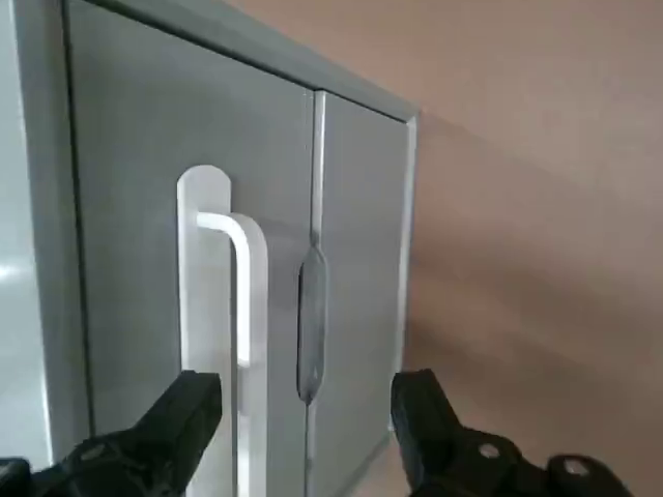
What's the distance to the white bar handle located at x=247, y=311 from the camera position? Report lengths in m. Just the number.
0.175
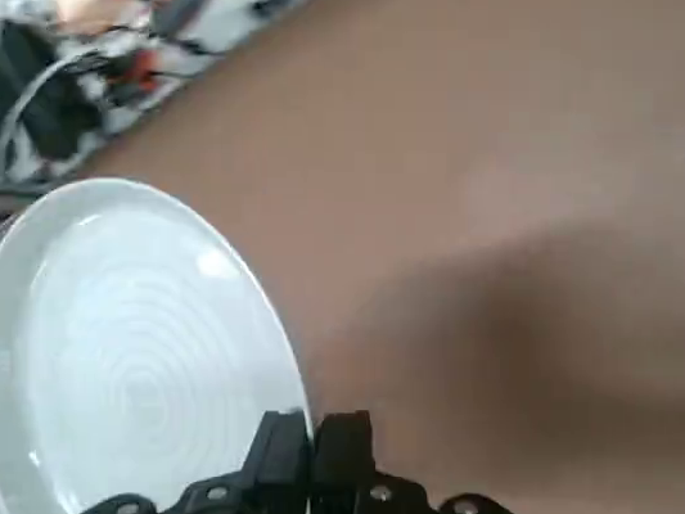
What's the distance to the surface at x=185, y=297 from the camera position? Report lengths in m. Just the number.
0.171
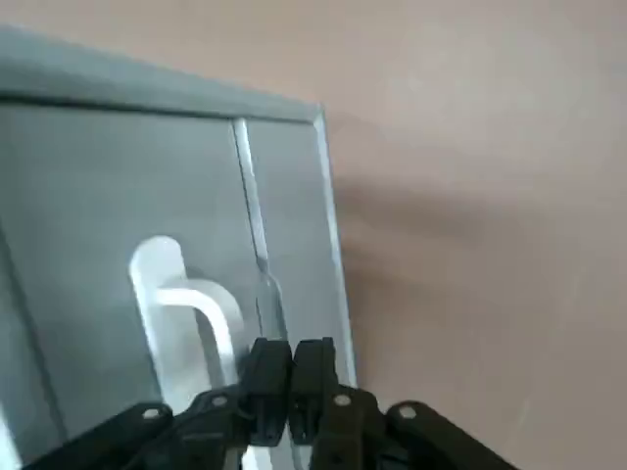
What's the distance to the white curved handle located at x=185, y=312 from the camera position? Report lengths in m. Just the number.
0.170
